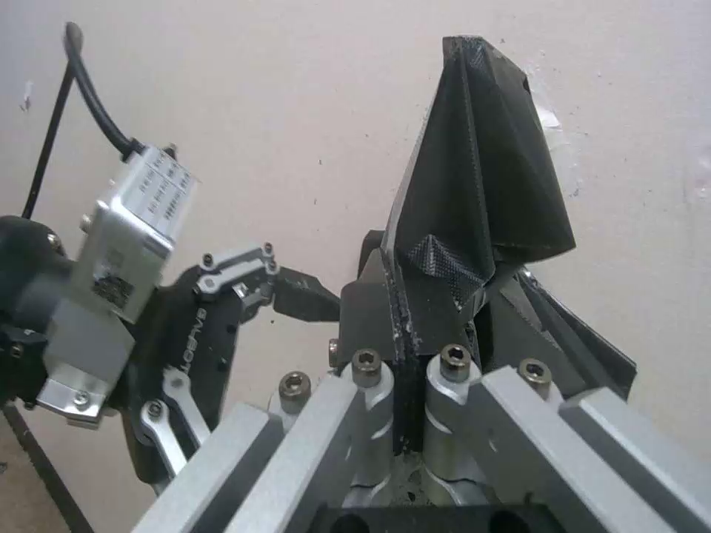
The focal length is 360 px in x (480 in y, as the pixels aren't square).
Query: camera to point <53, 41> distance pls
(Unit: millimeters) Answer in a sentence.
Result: The estimated depth of point <53, 41> from the camera is 941 mm.
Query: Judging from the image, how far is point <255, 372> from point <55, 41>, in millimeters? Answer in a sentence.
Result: The real-world distance between point <255, 372> and point <55, 41> is approximately 937 mm.
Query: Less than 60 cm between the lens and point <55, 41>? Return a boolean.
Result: false
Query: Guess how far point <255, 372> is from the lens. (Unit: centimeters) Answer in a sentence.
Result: The distance from the camera to point <255, 372> is 56.3 cm.
